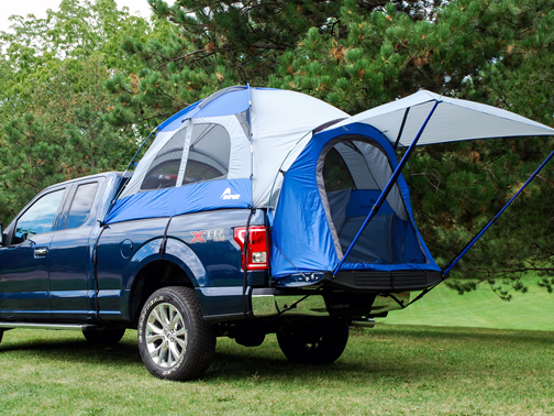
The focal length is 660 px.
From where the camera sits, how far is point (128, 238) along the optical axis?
20.7ft

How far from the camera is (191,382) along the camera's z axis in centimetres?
568

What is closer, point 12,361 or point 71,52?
point 12,361

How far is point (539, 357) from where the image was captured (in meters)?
7.96

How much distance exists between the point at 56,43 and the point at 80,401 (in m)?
43.2

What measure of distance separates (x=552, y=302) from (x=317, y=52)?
103 feet

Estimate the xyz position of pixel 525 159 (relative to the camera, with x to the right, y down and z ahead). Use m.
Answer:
(3.62, -0.71, 9.71)

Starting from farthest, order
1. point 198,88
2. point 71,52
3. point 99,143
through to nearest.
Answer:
1. point 71,52
2. point 99,143
3. point 198,88

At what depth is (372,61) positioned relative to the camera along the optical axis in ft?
30.7

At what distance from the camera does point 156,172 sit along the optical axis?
6.61 m

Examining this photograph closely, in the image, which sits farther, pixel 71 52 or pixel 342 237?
pixel 71 52

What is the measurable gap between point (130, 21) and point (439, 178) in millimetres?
36860

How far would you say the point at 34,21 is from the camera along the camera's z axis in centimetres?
4603

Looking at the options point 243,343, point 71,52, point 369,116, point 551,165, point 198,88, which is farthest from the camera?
point 71,52

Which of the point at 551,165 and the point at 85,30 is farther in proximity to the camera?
the point at 85,30

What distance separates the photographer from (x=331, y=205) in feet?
20.0

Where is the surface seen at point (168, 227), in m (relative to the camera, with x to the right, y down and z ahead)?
(-0.98, 0.17, 5.97)

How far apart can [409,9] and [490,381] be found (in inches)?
319

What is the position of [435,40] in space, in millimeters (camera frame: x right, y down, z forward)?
(2106, -2224, 8825)

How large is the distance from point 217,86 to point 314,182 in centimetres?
580

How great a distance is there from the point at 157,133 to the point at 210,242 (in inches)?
76.8

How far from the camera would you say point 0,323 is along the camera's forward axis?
7550mm

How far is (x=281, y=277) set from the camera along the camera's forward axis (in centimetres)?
535
